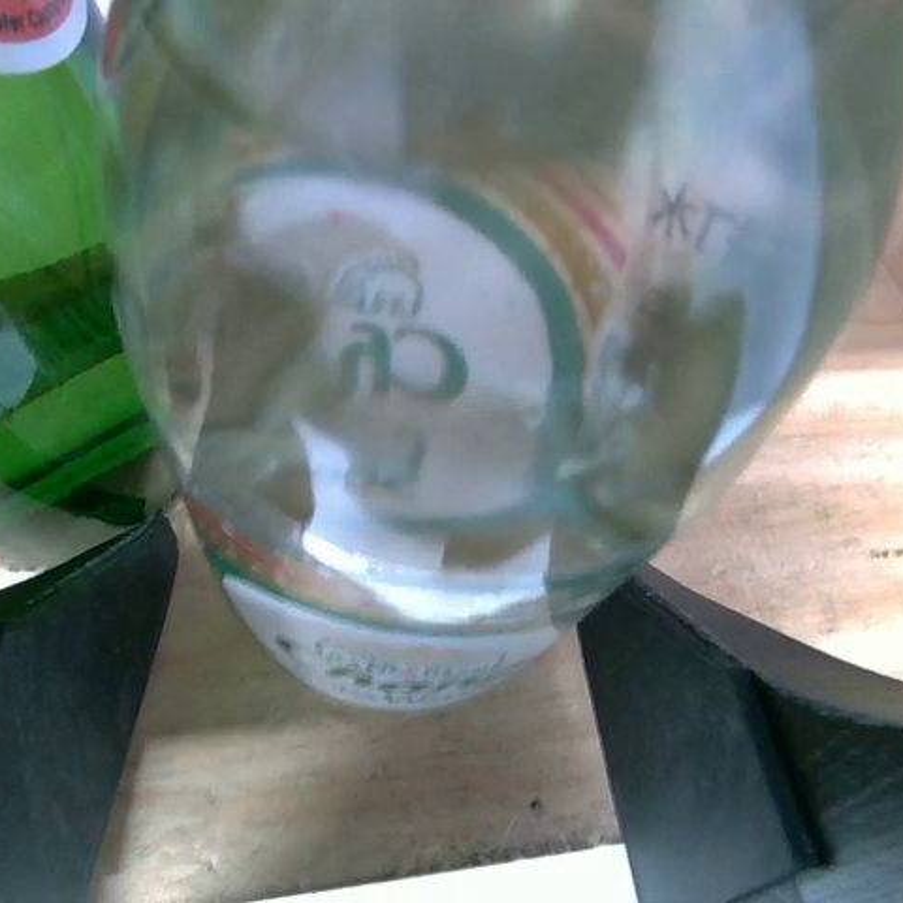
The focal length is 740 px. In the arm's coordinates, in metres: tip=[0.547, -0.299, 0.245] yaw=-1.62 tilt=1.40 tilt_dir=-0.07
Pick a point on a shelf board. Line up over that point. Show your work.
Shelf board: pixel (855, 510)
Spot straight below the gripper: (366, 558)
Offset right in the image ~ 0.115 m
Offset up in the image ~ 0.018 m
Image right, in the arm's axes = (cos(yaw), sin(yaw)) = (cos(-1.62), sin(-1.62)) = (-0.049, -0.999)
Image up, in the arm's axes = (-sin(yaw), cos(yaw)) = (0.999, -0.049)
Move = offset right * image right + offset up * image up = 0.115 * (-0.049, -0.999) + 0.018 * (0.999, -0.049) = (0.012, -0.116) m
New position = tip + move = (0.547, -0.299) + (0.012, -0.116) = (0.559, -0.415) m
Distance to move = sqrt(0.012**2 + (-0.116)**2) = 0.117 m
Lined up already (within 0.02 m)? 0.117 >= 0.02, so no
